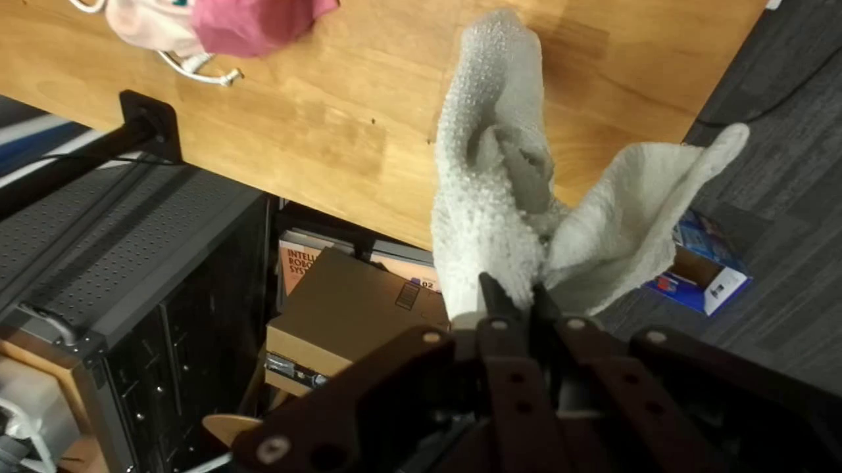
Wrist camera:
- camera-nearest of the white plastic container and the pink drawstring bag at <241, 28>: pink drawstring bag
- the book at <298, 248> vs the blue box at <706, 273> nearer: book
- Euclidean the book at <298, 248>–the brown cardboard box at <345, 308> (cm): 24
